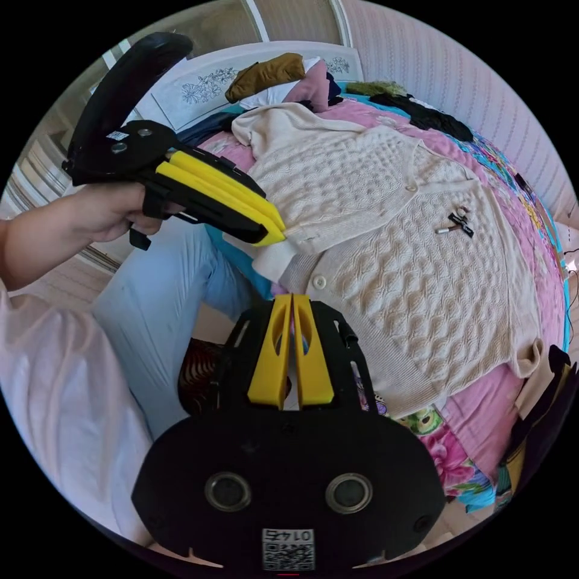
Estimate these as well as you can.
Is it pixel (x=417, y=273) or pixel (x=353, y=426) that's closer to the camera?
Pixel (x=353, y=426)
Is pixel (x=382, y=367) nearer to the point the photo was taken from than pixel (x=290, y=189)?
Yes
Can you estimate how far pixel (x=397, y=335) is from pixel (x=353, y=426)? I need it in cm.
15 cm
